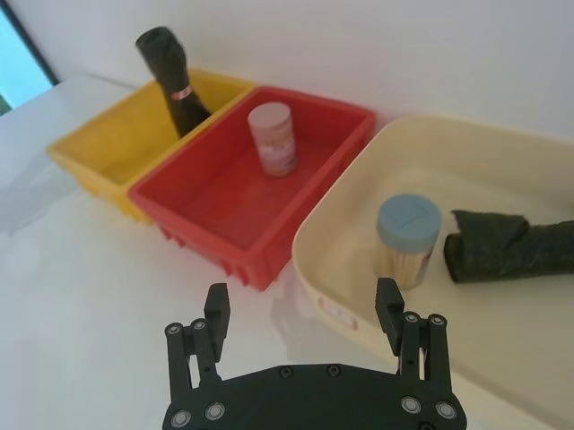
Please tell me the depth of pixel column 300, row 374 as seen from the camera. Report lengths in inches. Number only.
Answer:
4.4
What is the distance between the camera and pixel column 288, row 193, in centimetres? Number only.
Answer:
43.1
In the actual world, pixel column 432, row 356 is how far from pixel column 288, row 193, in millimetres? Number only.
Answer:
311
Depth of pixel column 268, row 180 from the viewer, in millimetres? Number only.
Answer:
451
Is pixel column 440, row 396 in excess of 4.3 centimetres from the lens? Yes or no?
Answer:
yes
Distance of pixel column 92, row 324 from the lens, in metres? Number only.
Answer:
0.355
